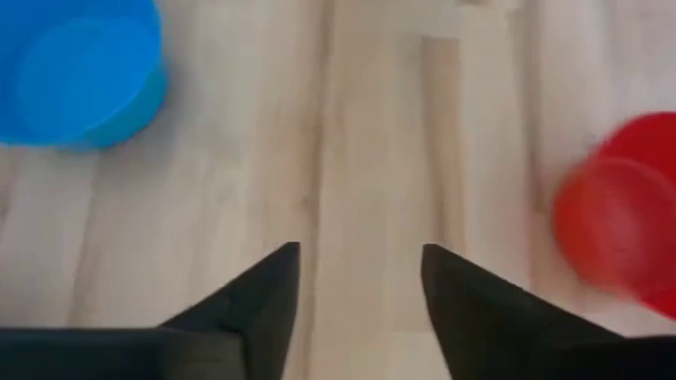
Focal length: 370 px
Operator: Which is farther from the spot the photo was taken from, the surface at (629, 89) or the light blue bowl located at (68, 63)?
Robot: The surface at (629, 89)
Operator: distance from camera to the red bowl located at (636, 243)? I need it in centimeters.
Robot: Approximately 23.1cm
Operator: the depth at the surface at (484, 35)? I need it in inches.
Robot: Approximately 10.1in
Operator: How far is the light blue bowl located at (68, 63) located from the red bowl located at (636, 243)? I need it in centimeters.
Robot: Approximately 37.4cm
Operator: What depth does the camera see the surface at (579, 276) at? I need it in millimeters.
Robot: Approximately 224mm
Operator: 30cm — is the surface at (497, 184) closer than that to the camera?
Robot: Yep
